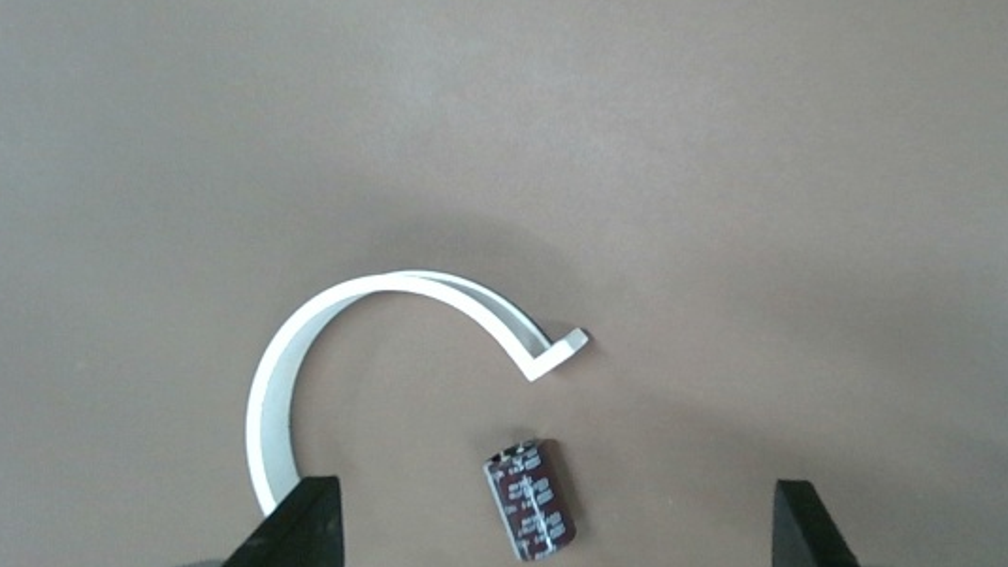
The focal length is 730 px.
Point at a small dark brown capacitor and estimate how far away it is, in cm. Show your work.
Pixel: (532, 496)
Opposite edges: (513, 447), (553, 553)
Size in pixels = sqrt((553 - 513)**2 + (553 - 447)**2) = 113 px
Actual size ~ 4.9 cm
Distance from the camera = focal length * actual size / size in pixels = 730 * 4.9 / 113 = 31.7 cm
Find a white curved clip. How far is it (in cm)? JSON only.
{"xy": [309, 324], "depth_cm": 35.3}
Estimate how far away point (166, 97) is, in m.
0.38
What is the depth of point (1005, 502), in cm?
30.8
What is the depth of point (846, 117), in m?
0.31
